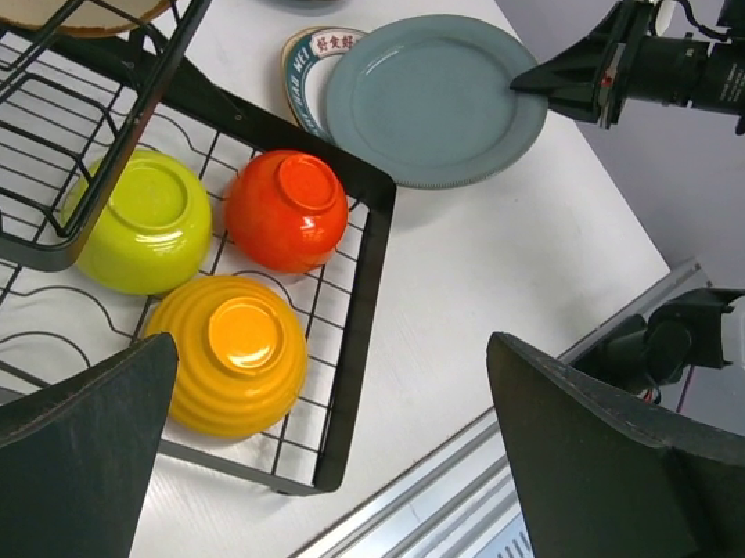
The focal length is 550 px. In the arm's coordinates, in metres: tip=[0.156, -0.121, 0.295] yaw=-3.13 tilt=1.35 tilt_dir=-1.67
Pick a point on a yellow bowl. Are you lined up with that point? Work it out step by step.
Yellow bowl: pixel (236, 331)
Where the gripper would land if lowered vertically: (178, 451)
Gap right in the picture: about 0.029 m
Gap up in the picture: about 0.080 m
Picture right, in the arm's axes = (cos(yaw), sin(yaw)) = (cos(-3.13), sin(-3.13)) = (-1.000, -0.012)
Picture up, in the arm's axes = (-sin(yaw), cos(yaw)) = (0.012, -1.000)
Move = gap right * picture right + gap up * picture up = 0.029 * (-1.000, -0.012) + 0.080 * (0.012, -1.000) = (-0.028, -0.080) m
Goal = tip + move = (0.156, -0.121) + (-0.028, -0.080) = (0.128, -0.201) m
Length of the move = sqrt((-0.028)^2 + (-0.080)^2) = 0.085 m
Lined up (within 0.02 m)? 0.085 >= 0.02, so no
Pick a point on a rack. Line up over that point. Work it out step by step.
Rack: pixel (4, 112)
Where the gripper would land if lowered vertically: (178, 451)
Gap right in the picture: about -0.156 m
Gap up in the picture: about 0.248 m
Picture right, in the arm's axes = (cos(yaw), sin(yaw)) = (cos(-3.13), sin(-3.13)) = (-1.000, -0.012)
Picture up, in the arm's axes = (-sin(yaw), cos(yaw)) = (0.012, -1.000)
Move = gap right * picture right + gap up * picture up = -0.156 * (-1.000, -0.012) + 0.248 * (0.012, -1.000) = (0.159, -0.246) m
Goal = tip + move = (0.156, -0.121) + (0.159, -0.246) = (0.315, -0.367) m
Length of the move = sqrt(0.159^2 + (-0.246)^2) = 0.293 m
Lined up before the move (within 0.02 m)? 0.293 >= 0.02, so no
